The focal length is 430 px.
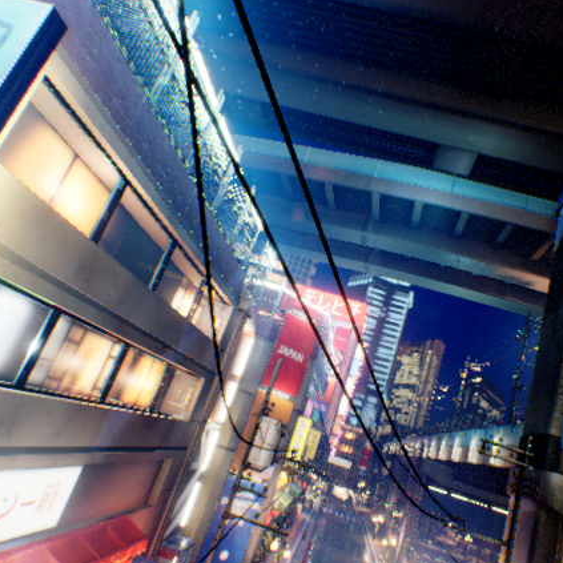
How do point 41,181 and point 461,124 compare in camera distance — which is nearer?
point 41,181

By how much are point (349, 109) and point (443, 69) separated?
510 cm

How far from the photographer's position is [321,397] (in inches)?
1553

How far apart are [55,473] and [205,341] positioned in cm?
646

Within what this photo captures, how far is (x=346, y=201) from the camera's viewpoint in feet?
107

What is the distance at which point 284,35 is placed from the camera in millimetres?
22992

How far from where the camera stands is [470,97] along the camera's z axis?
20.8 metres

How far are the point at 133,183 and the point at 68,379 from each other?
4961 mm

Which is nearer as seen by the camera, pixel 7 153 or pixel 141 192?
pixel 7 153

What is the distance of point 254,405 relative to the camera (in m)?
22.7

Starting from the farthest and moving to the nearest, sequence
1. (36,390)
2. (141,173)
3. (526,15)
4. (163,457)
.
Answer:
(526,15), (163,457), (141,173), (36,390)

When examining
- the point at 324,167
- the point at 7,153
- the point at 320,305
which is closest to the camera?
the point at 7,153

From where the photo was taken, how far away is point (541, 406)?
61.9 ft

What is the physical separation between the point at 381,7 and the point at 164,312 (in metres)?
15.1

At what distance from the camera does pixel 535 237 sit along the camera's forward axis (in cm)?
2780

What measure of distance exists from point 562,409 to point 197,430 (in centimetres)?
1621

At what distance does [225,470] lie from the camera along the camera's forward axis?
854 inches

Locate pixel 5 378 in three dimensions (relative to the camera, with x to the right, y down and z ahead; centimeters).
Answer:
(-535, 197, 902)

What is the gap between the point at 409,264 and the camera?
36.5 metres

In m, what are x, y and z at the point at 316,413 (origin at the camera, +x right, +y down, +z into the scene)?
(3.11, 11.46, 35.79)

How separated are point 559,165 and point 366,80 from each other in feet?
35.7

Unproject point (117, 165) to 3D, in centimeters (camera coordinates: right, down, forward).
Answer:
(-318, -225, 922)

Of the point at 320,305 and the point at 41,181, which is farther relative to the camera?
the point at 320,305
